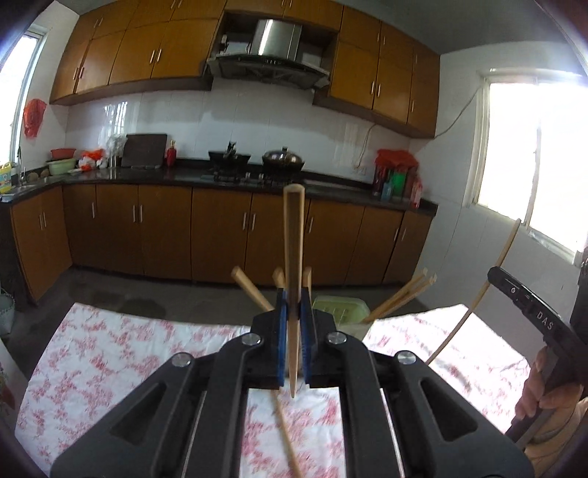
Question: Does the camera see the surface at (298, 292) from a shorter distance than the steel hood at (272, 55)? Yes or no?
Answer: yes

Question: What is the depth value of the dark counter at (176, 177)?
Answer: Somewhere near 1.32 meters.

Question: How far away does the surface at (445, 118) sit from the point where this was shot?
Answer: I'd estimate 1.51 meters.

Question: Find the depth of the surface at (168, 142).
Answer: About 1.59 meters.

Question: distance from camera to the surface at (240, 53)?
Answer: Close to 1.07 meters.

